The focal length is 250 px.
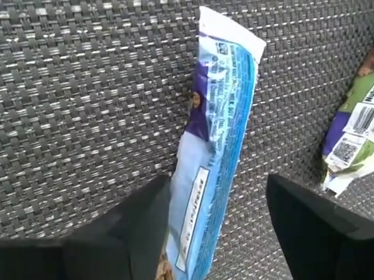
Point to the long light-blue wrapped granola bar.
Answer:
(216, 147)

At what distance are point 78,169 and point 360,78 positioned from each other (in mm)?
170

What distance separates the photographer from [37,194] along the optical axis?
0.106m

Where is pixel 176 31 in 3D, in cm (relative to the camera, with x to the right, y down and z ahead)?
(-0.4, -4.6, 10.8)

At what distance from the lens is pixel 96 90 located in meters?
0.103

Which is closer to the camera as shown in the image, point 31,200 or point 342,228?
point 342,228

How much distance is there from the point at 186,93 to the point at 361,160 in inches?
4.48

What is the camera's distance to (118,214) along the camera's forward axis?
2.68 inches

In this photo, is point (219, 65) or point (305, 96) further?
point (305, 96)

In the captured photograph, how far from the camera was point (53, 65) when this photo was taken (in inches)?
3.71

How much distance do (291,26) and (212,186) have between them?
93 mm

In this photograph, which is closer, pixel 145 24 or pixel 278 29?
pixel 145 24

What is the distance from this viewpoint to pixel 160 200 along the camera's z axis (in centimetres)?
8.4

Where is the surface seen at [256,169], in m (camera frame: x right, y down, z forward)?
(0.042, 0.017, 0.149)

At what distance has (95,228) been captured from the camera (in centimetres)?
6.1

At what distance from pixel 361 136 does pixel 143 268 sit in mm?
143

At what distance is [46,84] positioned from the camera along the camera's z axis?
9.5cm

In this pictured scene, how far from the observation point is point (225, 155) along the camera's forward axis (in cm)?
10.1
